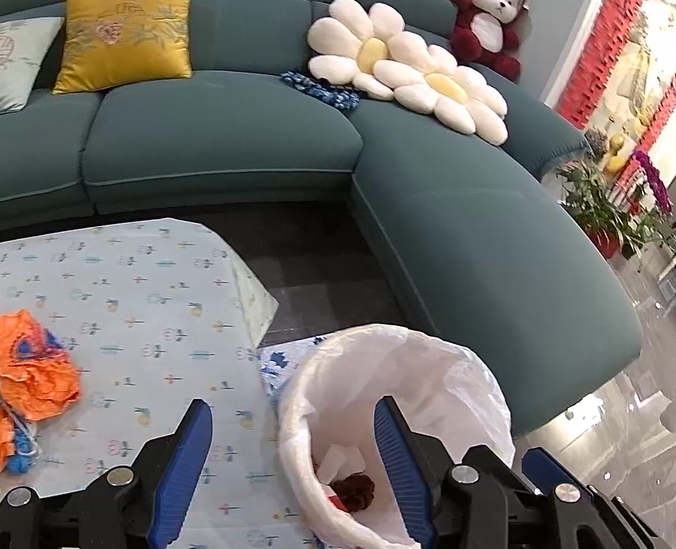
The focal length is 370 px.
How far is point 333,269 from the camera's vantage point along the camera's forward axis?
112.7 centimetres

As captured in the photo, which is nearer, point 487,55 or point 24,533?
point 24,533

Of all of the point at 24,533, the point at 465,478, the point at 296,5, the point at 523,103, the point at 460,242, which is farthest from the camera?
the point at 523,103

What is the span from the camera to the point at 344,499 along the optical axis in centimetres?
46.6

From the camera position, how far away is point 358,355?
0.413 meters

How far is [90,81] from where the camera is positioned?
2.589ft

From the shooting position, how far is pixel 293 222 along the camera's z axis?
1216mm

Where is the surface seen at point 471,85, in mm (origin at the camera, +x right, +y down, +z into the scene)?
(538, -741, 1234)

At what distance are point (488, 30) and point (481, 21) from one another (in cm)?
5.6

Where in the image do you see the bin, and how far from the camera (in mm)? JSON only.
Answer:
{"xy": [444, 418], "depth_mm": 420}

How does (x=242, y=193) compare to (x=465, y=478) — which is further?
(x=242, y=193)

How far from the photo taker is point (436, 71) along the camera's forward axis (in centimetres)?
123.6

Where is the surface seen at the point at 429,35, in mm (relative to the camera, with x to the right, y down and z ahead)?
(445, -1076, 1368)

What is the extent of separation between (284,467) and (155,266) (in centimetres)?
28.0

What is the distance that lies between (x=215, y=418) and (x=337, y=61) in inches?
48.91

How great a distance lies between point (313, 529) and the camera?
0.265m

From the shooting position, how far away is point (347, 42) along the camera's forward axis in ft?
3.780

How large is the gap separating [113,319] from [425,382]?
0.378m
